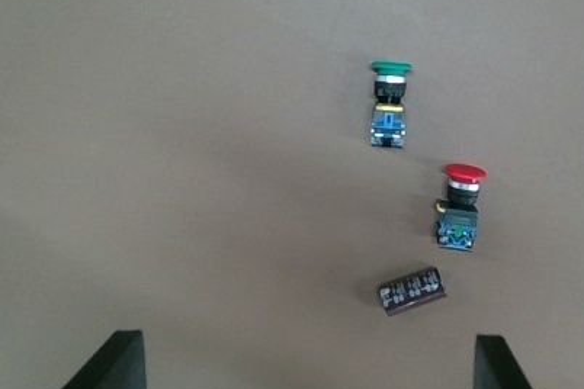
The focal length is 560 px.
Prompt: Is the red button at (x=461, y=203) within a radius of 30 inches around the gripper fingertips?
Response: Yep

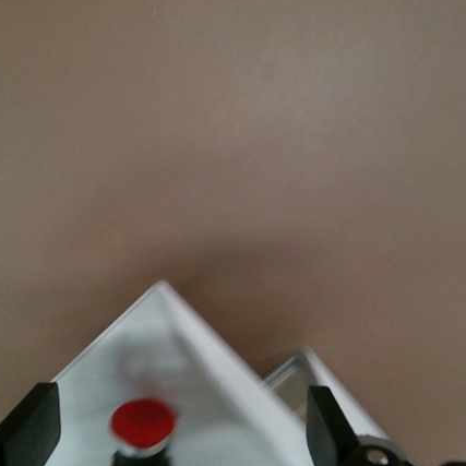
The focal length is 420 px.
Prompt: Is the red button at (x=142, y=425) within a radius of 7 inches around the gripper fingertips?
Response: Yep

